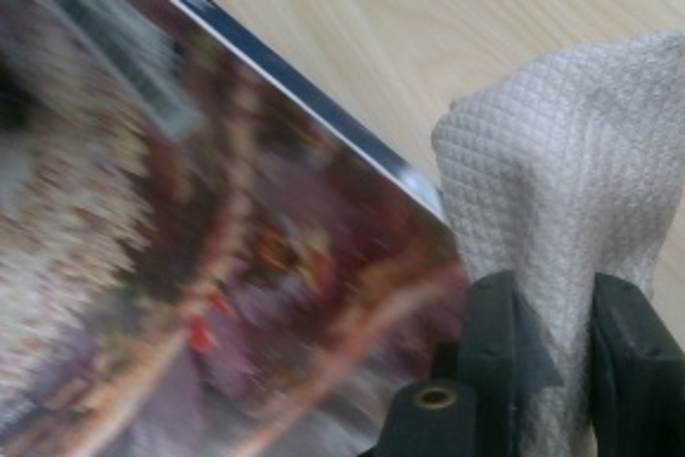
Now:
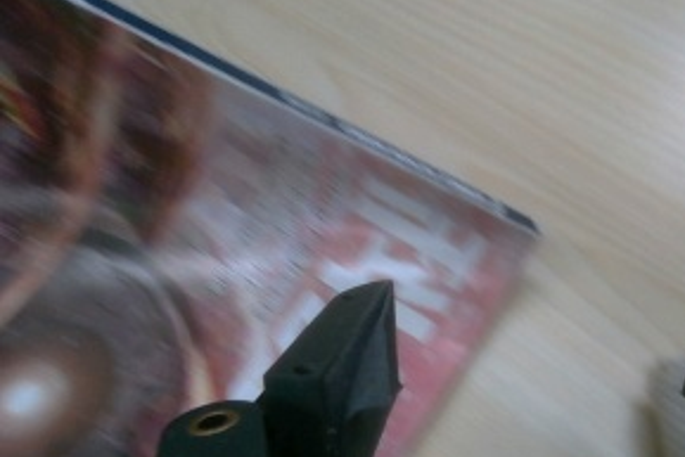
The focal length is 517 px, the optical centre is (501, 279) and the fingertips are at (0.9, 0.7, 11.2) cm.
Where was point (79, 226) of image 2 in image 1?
[327, 390]
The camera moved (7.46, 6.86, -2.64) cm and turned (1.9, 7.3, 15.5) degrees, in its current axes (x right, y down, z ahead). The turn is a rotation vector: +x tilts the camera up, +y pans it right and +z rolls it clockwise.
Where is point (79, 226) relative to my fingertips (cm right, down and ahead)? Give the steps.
Same point in image 1: (327, 390)
Lens distortion: small
With the camera's turn undone = (327, 390) rotated by (-1.9, -7.3, -15.5) degrees = (290, 468)
Disparity in y = 468 − 226 = 242 px
Pixels from centre = 468 − 279 = 189 px
Depth = (focal length × move down − pixels from centre × move ahead) / disparity = (517 × 6.86 − 189 × (-2.64)) / 242 = (3546.62 − (-498.96)) / 242 = 4045.58 / 242 = 16.7 cm
Right of the camera ≈ -13.8 cm
Down from the camera ≈ -1.7 cm
Offset = (right, down, depth) − fingertips = (-13.8, -1.7, 16.7) − (0.9, 0.7, 11.2) = (-14.7, -2.4, 5.5) cm
Between the fingers? no
